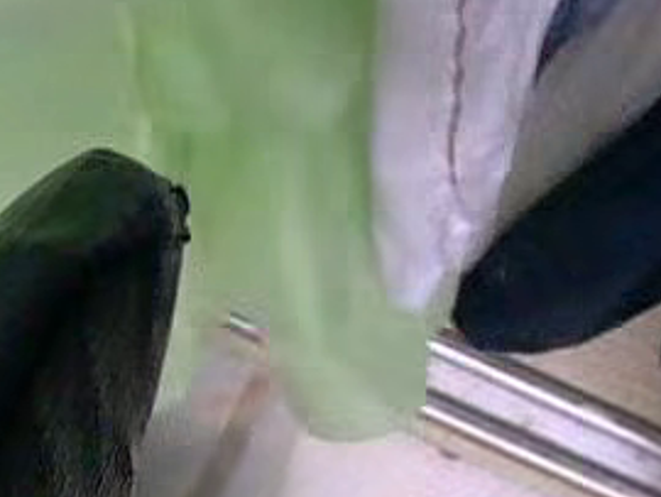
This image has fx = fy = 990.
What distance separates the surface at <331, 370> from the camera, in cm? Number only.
35.5
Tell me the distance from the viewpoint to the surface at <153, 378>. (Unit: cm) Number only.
9.9
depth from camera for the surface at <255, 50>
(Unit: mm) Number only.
198
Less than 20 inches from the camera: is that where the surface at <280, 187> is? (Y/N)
Y
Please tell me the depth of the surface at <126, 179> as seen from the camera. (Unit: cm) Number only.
9.4
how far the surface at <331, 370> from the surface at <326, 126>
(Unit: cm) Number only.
14.2
